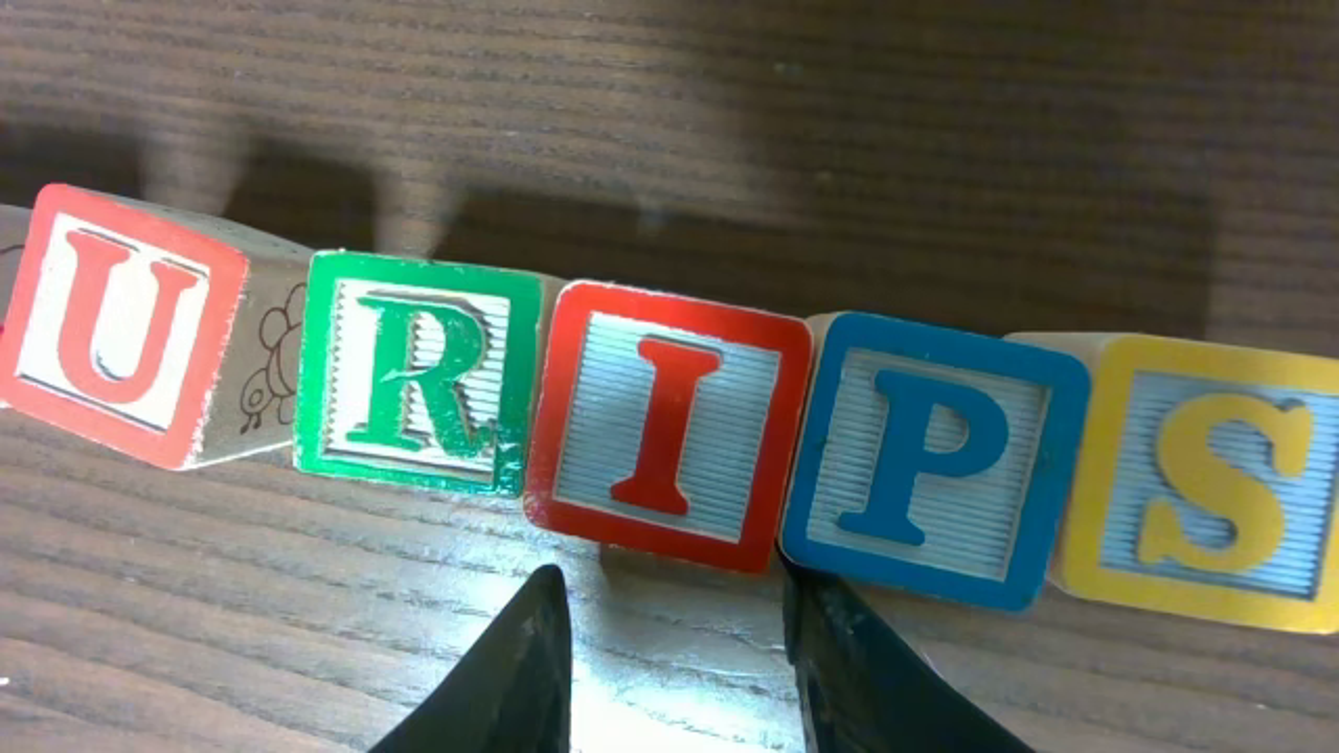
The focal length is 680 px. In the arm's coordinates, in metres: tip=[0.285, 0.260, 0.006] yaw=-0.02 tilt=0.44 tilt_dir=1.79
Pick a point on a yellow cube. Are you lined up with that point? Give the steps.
Yellow cube: at (1197, 540)
Going straight down, the gripper lands at: (673, 586)
Offset right in the picture ≈ 0.061 m
Offset up in the picture ≈ 0.016 m
Picture right, in the arm's axes = (cos(yaw), sin(yaw)) = (cos(-0.02), sin(-0.02)) = (1.000, -0.020)
Picture up, in the arm's axes = (-sin(yaw), cos(yaw)) = (0.020, 1.000)
Move = offset right × picture right + offset up × picture up = 0.061 × (1.000, -0.020) + 0.016 × (0.020, 1.000) = (0.061, 0.015) m
Target = tip + move = (0.285, 0.260) + (0.061, 0.015) = (0.346, 0.275) m
Length of the move = √(0.061² + 0.015²) = 0.063 m
Lined up (within 0.02 m)? 0.063 ≥ 0.02, so no
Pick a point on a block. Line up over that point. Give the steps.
Block: at (676, 373)
Going straight down, the gripper lands at: (673, 586)
Offset right in the picture ≈ 0.003 m
Offset up in the picture ≈ 0.034 m
Picture right, in the arm's axes = (cos(yaw), sin(yaw)) = (cos(-0.02), sin(-0.02)) = (1.000, -0.020)
Picture up, in the arm's axes = (-sin(yaw), cos(yaw)) = (0.020, 1.000)
Move = offset right × picture right + offset up × picture up = 0.003 × (1.000, -0.020) + 0.034 × (0.020, 1.000) = (0.004, 0.034) m
Target = tip + move = (0.285, 0.260) + (0.004, 0.034) = (0.289, 0.294) m
Length of the move = √(0.004² + 0.034²) = 0.034 m
Lined up before the move (within 0.02 m)? 0.034 ≥ 0.02, so no
